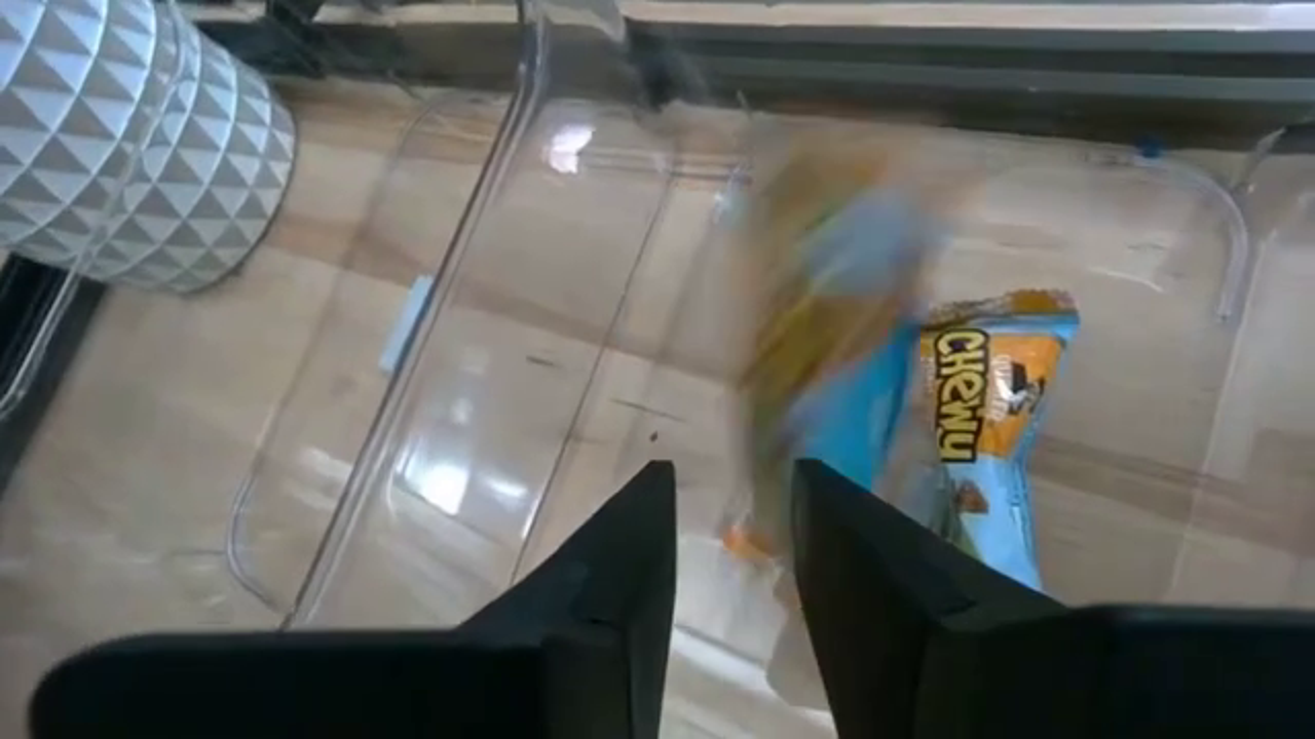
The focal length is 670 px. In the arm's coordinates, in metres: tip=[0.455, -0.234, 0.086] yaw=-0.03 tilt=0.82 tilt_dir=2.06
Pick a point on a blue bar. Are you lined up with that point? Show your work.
Blue bar: at (966, 419)
Spot straight below the gripper: (855, 534)
Offset right in the picture ~ 0.033 m
Offset up in the picture ~ 0.024 m
Picture right, in the arm's axes = (cos(yaw), sin(yaw)) = (cos(-0.03), sin(-0.03)) = (1.000, -0.030)
Picture up, in the arm's axes = (-sin(yaw), cos(yaw)) = (0.030, 1.000)
Move = offset right * picture right + offset up * picture up = 0.033 * (1.000, -0.030) + 0.024 * (0.030, 1.000) = (0.034, 0.023) m
Goal = tip + move = (0.455, -0.234) + (0.034, 0.023) = (0.489, -0.211) m
Length of the move = sqrt(0.034**2 + 0.023**2) = 0.041 m
Lined up (within 0.02 m)? 0.041 >= 0.02, so no
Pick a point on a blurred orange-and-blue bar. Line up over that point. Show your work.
Blurred orange-and-blue bar: at (824, 308)
Spot straight below the gripper: (855, 534)
Offset right in the picture ~ -0.003 m
Offset up in the picture ~ 0.069 m
Picture right, in the arm's axes = (cos(yaw), sin(yaw)) = (cos(-0.03), sin(-0.03)) = (1.000, -0.030)
Picture up, in the arm's axes = (-sin(yaw), cos(yaw)) = (0.030, 1.000)
Move = offset right * picture right + offset up * picture up = -0.003 * (1.000, -0.030) + 0.069 * (0.030, 1.000) = (-0.001, 0.069) m
Goal = tip + move = (0.455, -0.234) + (-0.001, 0.069) = (0.454, -0.165) m
Length of the move = sqrt((-0.001)**2 + 0.069**2) = 0.069 m
Lined up already (within 0.02 m)? 0.069 >= 0.02, so no
